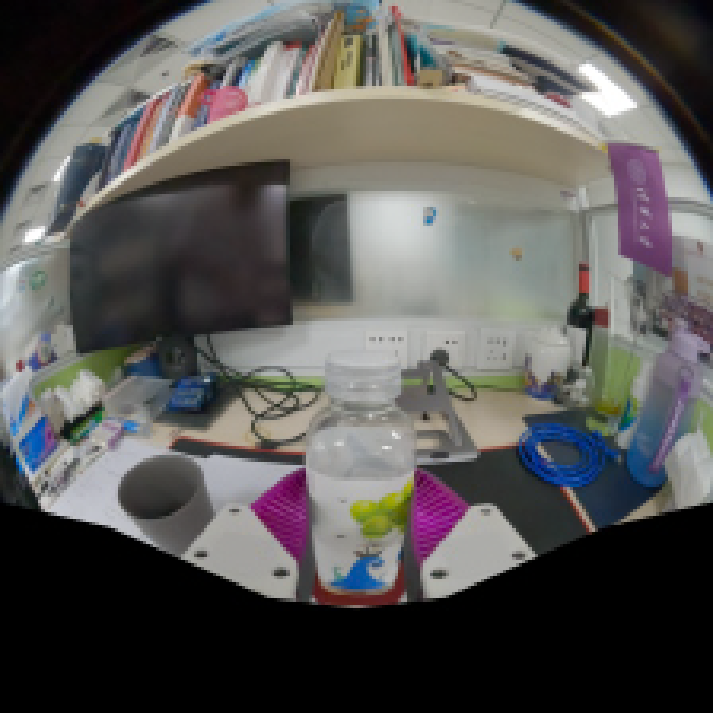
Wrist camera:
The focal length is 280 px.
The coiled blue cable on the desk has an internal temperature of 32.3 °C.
Tell me the distance from the viewpoint to the round grey cup-like vessel near (160, 488). Give it in millimetres.
184
Distance, point (488, 281) to the black monitor near (183, 256)? Give it in millimetres.
603
I want to know how far the black monitor near (183, 256) is from the camera. Give it in millimetres.
414
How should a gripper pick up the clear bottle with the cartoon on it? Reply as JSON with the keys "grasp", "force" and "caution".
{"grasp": "close the fingers around the sides of the body, below the cap", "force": "gentle but firm", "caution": "keep it upright and avoid squeezing hard, as the clear walls may flex or break"}
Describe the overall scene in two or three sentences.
This is a cluttered office desk seen through a wide fisheye lens, with a row of books on a shelf above it. A dark screen, loose cables, a cup and several bottles sit around the workspace. A purple banner hangs on the right, and parts of a gripper show in the foreground.
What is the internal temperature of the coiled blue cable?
The coiled blue cable's internal temperature is 32.3 °C.
Please compute the straight-line distance between point (246, 501) and the round grey cup-like vessel near (160, 488). Give it in millimetres.
116
